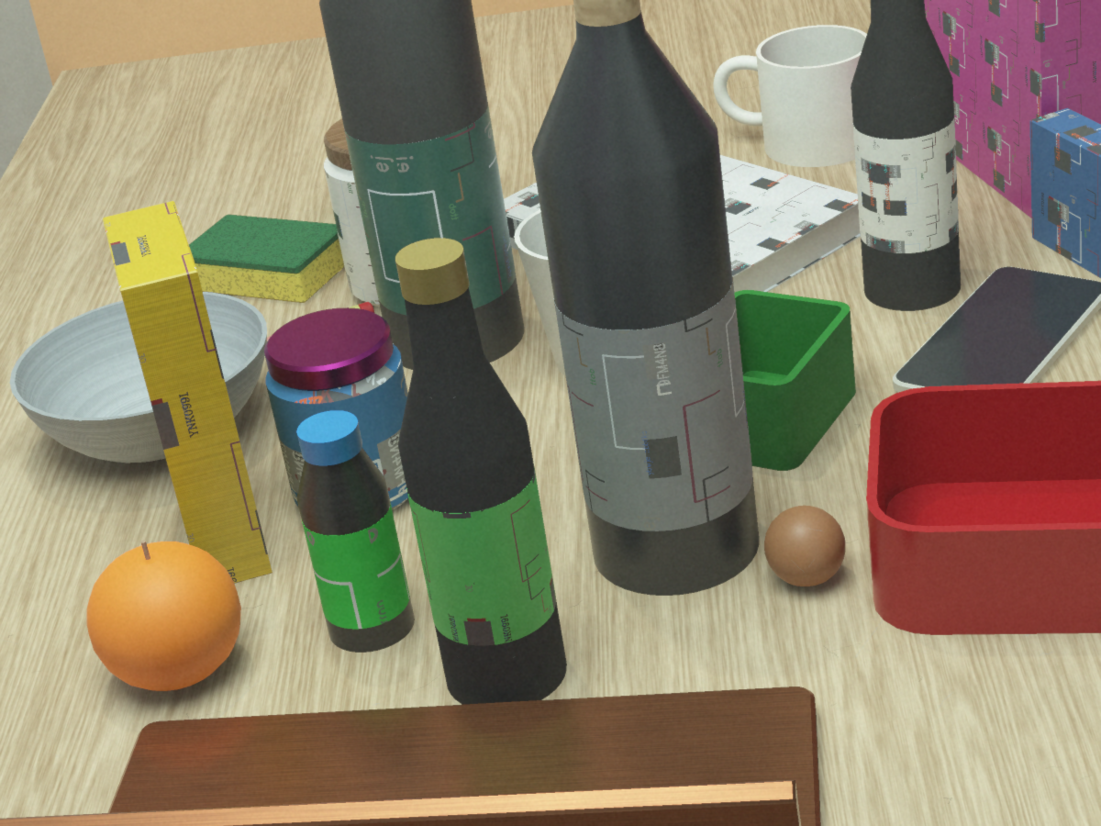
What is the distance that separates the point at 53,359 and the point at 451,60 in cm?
31.6

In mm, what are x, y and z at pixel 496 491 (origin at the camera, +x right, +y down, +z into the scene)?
(-24, 35, 931)

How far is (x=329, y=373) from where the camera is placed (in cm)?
110.1

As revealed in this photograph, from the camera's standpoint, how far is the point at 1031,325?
4.007 feet

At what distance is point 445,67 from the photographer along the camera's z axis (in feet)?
3.91

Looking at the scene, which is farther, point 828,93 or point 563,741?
point 828,93

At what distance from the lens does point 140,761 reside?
0.98 meters

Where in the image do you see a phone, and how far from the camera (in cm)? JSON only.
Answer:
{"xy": [1004, 331], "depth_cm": 121.9}

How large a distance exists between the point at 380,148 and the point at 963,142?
443 mm

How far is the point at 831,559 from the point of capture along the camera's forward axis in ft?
3.35

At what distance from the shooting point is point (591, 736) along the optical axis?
3.106ft

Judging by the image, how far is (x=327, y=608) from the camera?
41.03 inches

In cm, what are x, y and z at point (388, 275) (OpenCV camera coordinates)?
(-9.9, -8.4, 126.4)

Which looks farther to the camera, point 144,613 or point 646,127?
point 144,613

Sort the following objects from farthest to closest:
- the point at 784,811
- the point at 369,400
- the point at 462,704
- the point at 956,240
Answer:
the point at 956,240 > the point at 369,400 > the point at 462,704 > the point at 784,811

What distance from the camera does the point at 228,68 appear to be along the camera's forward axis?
1.81 m

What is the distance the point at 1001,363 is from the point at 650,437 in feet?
0.93

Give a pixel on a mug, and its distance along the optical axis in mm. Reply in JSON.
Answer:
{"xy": [801, 95], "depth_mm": 1446}

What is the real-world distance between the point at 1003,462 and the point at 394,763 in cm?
36.5
